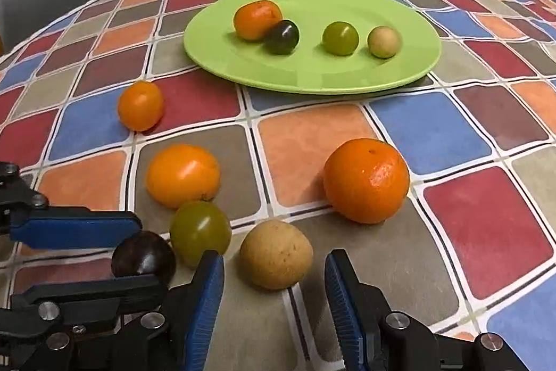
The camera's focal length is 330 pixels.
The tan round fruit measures 1 inch across.
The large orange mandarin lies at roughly 5 inches from the camera.
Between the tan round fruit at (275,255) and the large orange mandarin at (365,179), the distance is 2 inches.
